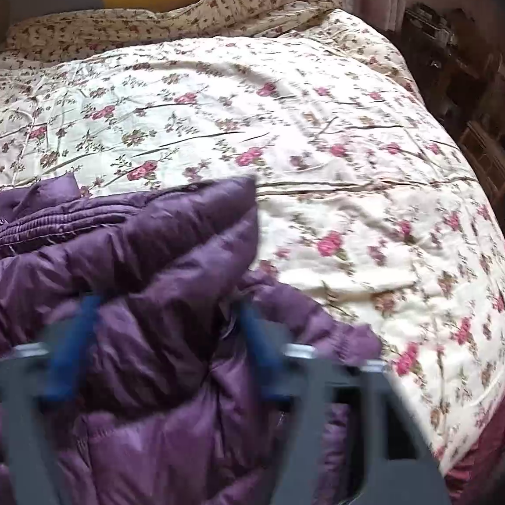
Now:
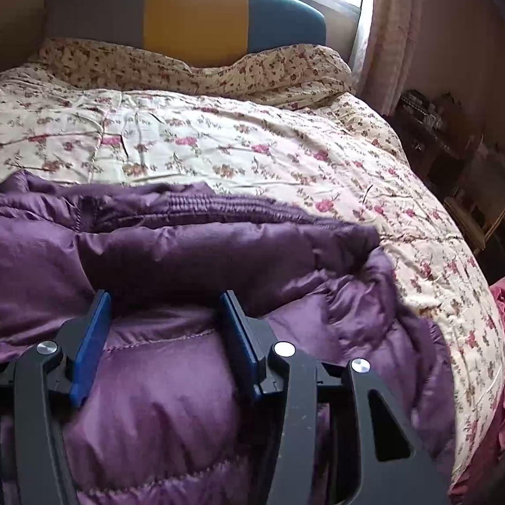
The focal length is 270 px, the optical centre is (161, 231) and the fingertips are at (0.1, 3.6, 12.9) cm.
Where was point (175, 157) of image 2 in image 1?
[88, 135]
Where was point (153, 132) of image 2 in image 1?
[76, 111]
